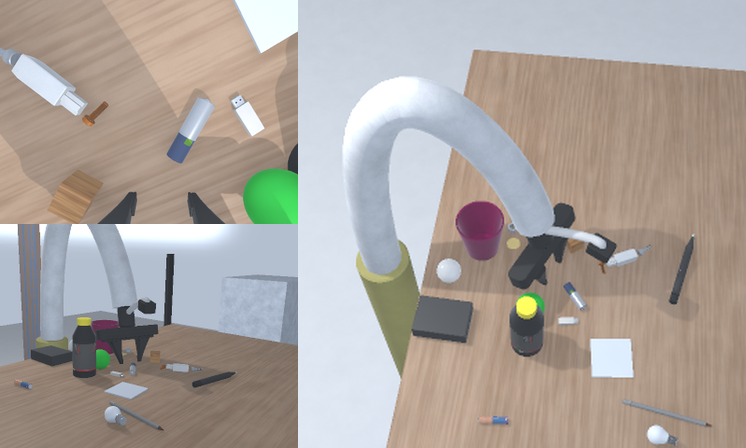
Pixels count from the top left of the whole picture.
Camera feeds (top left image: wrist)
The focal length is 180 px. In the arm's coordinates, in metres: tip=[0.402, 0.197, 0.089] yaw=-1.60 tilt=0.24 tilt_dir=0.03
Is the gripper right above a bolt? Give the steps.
Bolt: at (95, 114)
Where the gripper would land: (162, 194)
Error right in the image ~ -0.052 m
Error up in the image ~ 0.068 m
Image right, in the arm's axes = (cos(yaw), sin(yaw)) = (cos(-1.60), sin(-1.60)) = (-0.029, -1.000)
Image up, in the arm's axes = (-sin(yaw), cos(yaw)) = (1.000, -0.029)
Move = error right * image right + error up * image up = -0.052 * (-0.029, -1.000) + 0.068 * (1.000, -0.029) = (0.070, 0.050) m
Target = tip + move = (0.402, 0.197) + (0.070, 0.050) = (0.472, 0.247) m
Length of the move = sqrt(0.070**2 + 0.050**2) = 0.086 m
Lined up (within 0.02 m)? 0.086 >= 0.02, so no
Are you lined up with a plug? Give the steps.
Plug: at (247, 116)
Where the gripper would land: (162, 194)
Error right in the image ~ 0.064 m
Error up in the image ~ 0.068 m
Image right, in the arm's axes = (cos(yaw), sin(yaw)) = (cos(-1.60), sin(-1.60)) = (-0.029, -1.000)
Image up, in the arm's axes = (-sin(yaw), cos(yaw)) = (1.000, -0.029)
Move = error right * image right + error up * image up = 0.064 * (-0.029, -1.000) + 0.068 * (1.000, -0.029) = (0.066, -0.066) m
Target = tip + move = (0.402, 0.197) + (0.066, -0.066) = (0.468, 0.131) m
Length of the move = sqrt(0.066**2 + (-0.066)**2) = 0.093 m
Lined up (within 0.02 m)? 0.093 >= 0.02, so no
